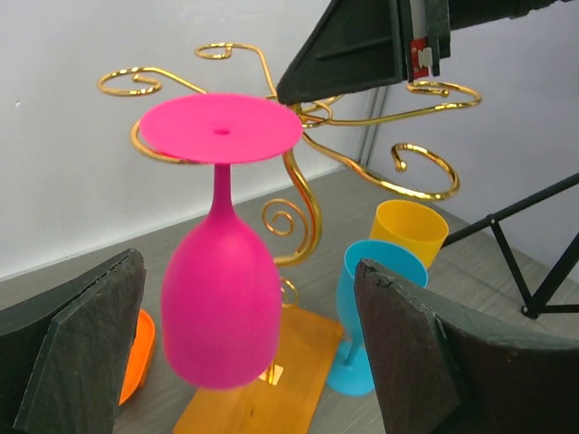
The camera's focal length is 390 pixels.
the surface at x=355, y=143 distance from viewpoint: 37.9 in
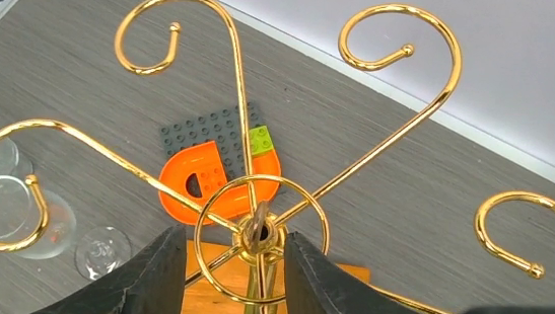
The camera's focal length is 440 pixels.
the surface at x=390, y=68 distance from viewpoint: 22.7 in
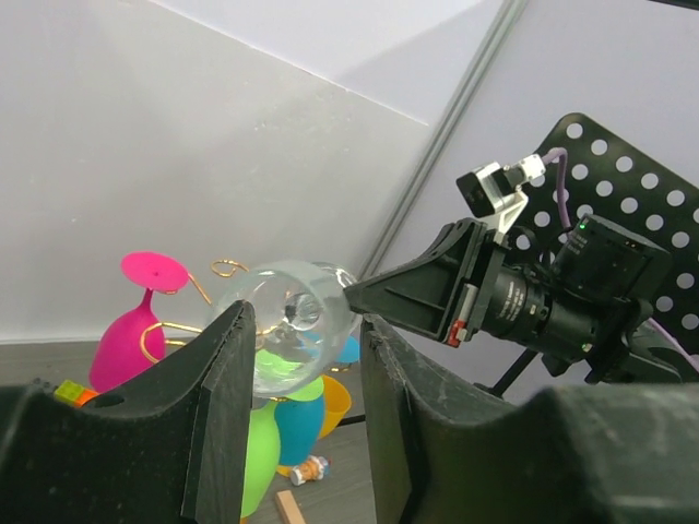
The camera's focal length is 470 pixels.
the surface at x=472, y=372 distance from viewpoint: 40.2 in
